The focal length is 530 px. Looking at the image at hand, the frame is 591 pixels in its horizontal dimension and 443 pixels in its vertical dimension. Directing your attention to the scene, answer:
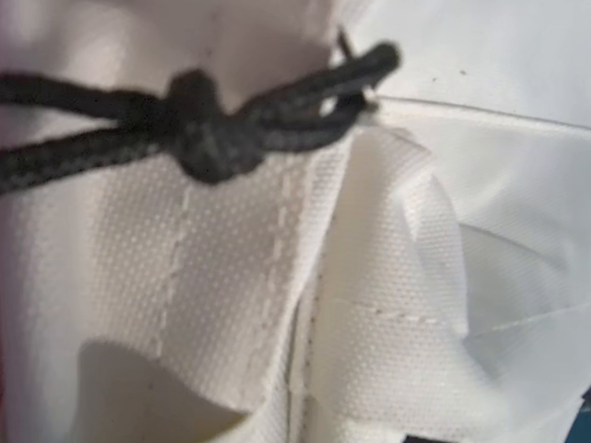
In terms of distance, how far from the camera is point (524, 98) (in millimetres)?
169

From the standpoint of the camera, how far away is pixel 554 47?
17.0cm

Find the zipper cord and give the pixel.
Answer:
(193, 129)

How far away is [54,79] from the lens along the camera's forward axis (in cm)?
5.5

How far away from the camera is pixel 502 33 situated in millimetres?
147

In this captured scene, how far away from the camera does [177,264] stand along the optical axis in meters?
0.073
